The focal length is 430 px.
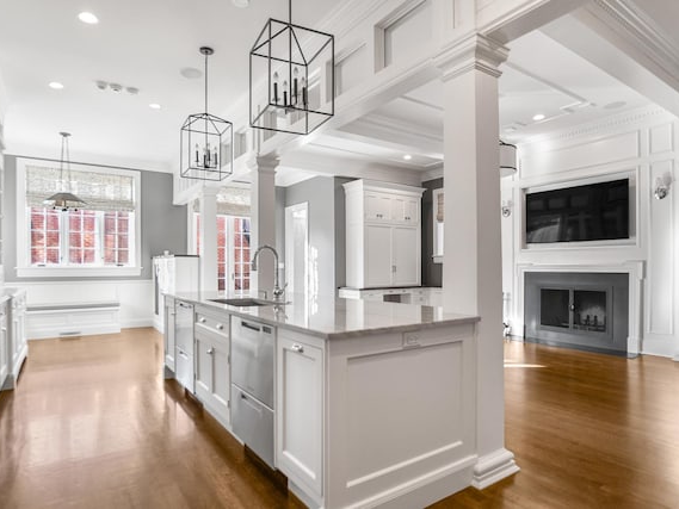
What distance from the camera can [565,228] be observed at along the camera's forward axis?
599 cm

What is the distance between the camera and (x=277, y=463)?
216 centimetres

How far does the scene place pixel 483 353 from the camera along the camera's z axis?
227 centimetres

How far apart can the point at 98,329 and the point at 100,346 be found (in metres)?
1.18

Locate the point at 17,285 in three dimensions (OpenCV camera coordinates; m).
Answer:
(-5.22, 0.50, 6.88)

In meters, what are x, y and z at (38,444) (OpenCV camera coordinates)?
(-1.95, 1.23, 2.75)

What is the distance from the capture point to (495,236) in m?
2.31

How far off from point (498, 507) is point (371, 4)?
3.08 m

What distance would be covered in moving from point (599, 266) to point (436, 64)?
4.46 metres

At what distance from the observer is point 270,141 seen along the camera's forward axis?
427 cm

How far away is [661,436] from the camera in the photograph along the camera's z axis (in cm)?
287

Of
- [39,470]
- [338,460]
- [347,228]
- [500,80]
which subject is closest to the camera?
[338,460]

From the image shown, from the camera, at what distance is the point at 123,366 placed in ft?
16.0

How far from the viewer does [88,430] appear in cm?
298

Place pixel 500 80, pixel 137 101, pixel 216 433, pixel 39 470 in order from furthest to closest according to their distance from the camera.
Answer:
pixel 137 101, pixel 500 80, pixel 216 433, pixel 39 470

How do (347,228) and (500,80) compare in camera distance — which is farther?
(347,228)

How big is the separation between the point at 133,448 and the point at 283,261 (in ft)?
20.2

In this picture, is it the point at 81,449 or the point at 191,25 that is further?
the point at 191,25

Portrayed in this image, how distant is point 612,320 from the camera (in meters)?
5.53

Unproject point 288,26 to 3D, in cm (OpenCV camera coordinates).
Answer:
(-28, -126, 238)

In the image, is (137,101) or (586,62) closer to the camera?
(586,62)

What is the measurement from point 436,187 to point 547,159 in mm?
2019

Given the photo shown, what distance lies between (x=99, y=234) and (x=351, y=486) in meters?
7.46
